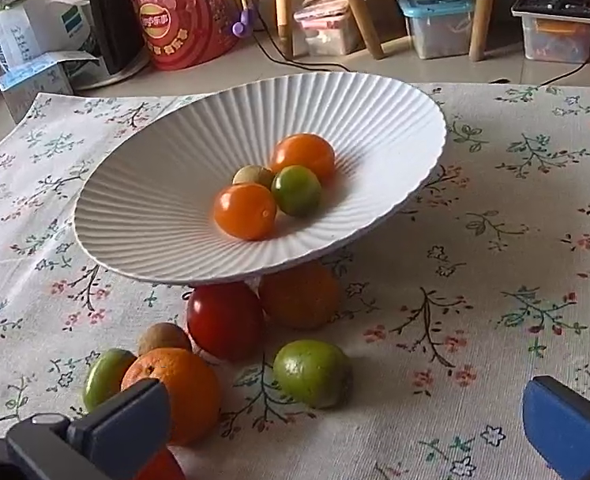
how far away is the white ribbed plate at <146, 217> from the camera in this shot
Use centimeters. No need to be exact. 33 cm
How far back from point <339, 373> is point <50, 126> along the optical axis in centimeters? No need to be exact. 31 cm
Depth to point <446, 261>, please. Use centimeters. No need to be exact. 28 cm
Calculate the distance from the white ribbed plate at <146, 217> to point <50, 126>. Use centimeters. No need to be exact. 28 cm
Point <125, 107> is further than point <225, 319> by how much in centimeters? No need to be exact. 27 cm
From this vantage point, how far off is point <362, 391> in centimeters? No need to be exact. 23 cm
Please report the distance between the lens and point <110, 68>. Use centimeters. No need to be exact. 145 cm
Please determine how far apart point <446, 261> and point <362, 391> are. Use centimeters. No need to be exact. 9 cm
